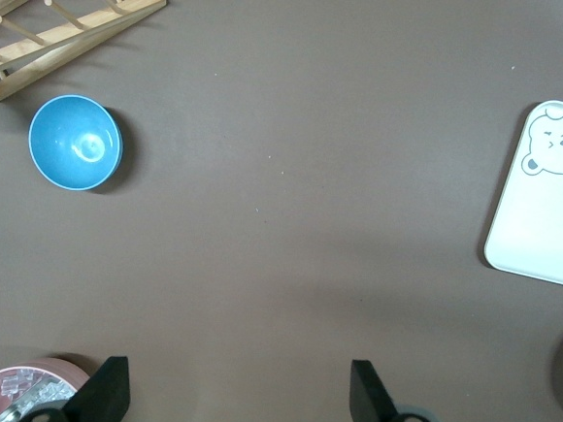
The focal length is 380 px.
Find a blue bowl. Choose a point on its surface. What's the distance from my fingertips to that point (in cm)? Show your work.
Where the fingertips would meet: at (240, 379), depth ~ 16.4 cm
Blue bowl: at (74, 136), depth ~ 57.8 cm
Forward = object depth - fingertip depth = 57.8 - 16.4 = 41.4 cm
Right of the fingertips ~ -28.3 cm
Down from the fingertips ~ -21.8 cm
Distance = sqrt(forward**2 + right**2 + down**2) = sqrt(41.4**2 + (-28.3)**2 + (-21.8)**2) = 54.7 cm
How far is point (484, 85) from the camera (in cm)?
56.9
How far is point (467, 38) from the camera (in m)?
0.560
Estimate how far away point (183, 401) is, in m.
0.659
